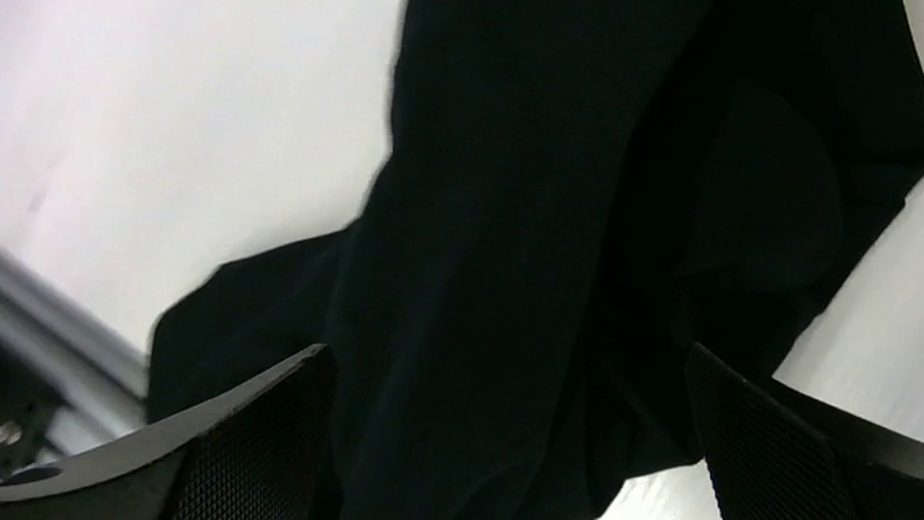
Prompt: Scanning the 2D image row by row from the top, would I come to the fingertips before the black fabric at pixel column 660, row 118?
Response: No.

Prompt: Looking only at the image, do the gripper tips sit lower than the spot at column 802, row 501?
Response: No.

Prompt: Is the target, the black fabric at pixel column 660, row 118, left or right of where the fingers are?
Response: Hmm, right.

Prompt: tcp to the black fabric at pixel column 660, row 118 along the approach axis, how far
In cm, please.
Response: The black fabric at pixel column 660, row 118: 10.2 cm.

